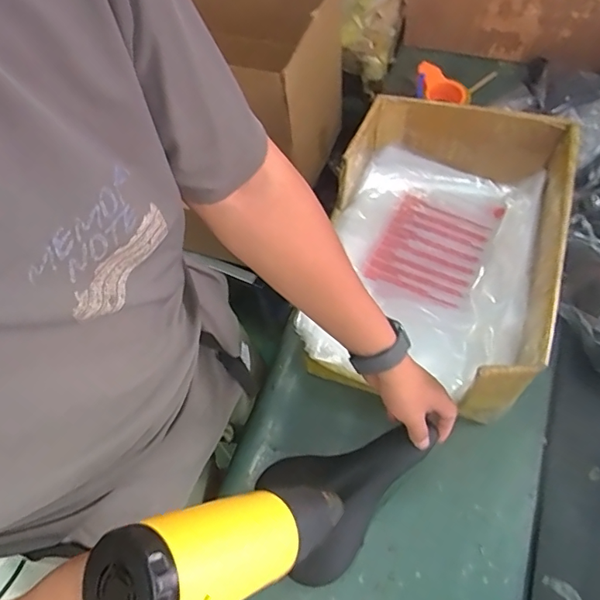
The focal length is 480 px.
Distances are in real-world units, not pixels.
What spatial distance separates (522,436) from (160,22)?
0.698 meters

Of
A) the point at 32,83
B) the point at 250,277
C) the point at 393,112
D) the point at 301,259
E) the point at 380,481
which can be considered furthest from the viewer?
the point at 250,277

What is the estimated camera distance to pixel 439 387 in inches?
22.48

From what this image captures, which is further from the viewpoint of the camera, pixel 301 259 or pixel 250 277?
pixel 250 277

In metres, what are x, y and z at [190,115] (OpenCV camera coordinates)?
(-0.072, -0.122, 0.315)

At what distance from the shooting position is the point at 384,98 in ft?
2.422

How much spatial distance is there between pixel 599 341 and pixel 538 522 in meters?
0.269

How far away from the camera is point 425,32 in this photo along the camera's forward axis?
1.140 m

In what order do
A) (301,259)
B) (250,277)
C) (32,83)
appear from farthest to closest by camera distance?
1. (250,277)
2. (301,259)
3. (32,83)

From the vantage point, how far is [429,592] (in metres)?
0.629

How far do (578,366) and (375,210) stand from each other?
16.10 inches

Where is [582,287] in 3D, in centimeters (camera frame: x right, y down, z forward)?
(46.6, -2.0, 78.9)

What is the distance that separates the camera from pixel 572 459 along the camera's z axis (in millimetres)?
683

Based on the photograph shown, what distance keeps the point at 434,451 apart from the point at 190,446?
1.193 feet

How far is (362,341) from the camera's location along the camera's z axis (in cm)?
50.2

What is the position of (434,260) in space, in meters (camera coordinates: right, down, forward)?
(0.225, -0.065, 0.799)

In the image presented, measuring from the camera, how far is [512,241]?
2.608ft

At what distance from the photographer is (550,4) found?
3.295 feet

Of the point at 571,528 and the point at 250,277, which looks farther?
the point at 250,277

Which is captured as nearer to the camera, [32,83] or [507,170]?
[32,83]

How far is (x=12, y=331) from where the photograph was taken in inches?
9.65

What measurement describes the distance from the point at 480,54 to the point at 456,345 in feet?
2.543

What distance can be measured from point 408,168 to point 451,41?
492mm
